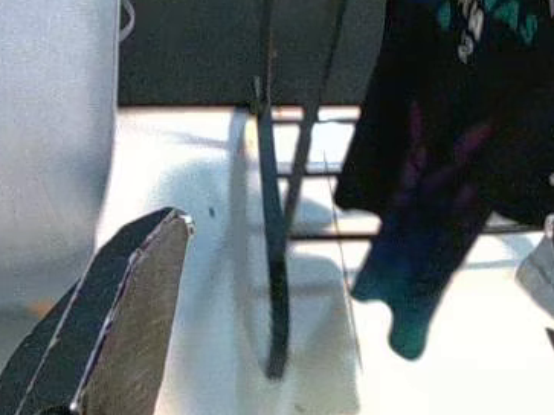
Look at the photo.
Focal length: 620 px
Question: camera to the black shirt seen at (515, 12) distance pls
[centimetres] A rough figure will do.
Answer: 45 cm

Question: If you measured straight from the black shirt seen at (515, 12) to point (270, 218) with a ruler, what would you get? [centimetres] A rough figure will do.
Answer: 55 cm

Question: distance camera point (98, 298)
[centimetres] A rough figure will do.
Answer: 9 cm

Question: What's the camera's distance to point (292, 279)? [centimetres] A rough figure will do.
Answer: 98 cm

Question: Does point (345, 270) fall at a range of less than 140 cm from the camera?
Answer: yes

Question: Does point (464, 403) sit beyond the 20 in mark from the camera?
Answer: yes

